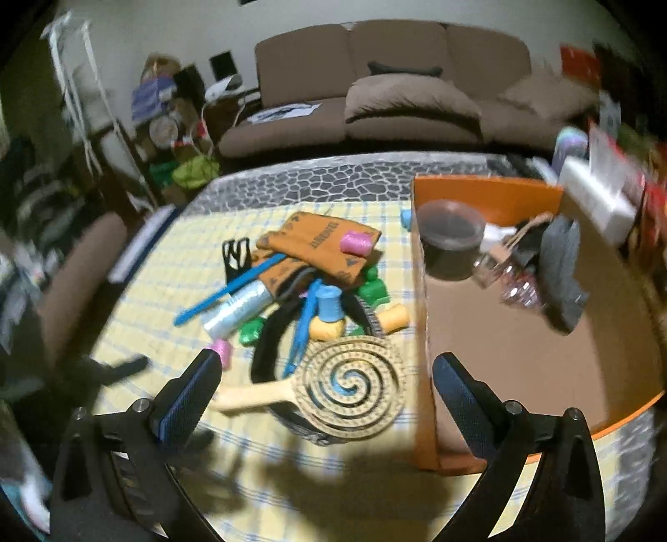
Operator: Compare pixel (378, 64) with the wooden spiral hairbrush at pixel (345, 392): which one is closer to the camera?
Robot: The wooden spiral hairbrush at pixel (345, 392)
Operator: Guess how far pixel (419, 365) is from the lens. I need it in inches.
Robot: Approx. 7.9 inches
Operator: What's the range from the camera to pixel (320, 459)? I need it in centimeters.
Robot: Approx. 17.9 centimeters
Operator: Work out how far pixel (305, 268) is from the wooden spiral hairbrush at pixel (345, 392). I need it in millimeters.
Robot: Approx. 135 millimeters
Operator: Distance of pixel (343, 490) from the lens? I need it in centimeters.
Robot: Approx. 15.7 centimeters
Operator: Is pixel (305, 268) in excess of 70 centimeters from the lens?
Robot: No
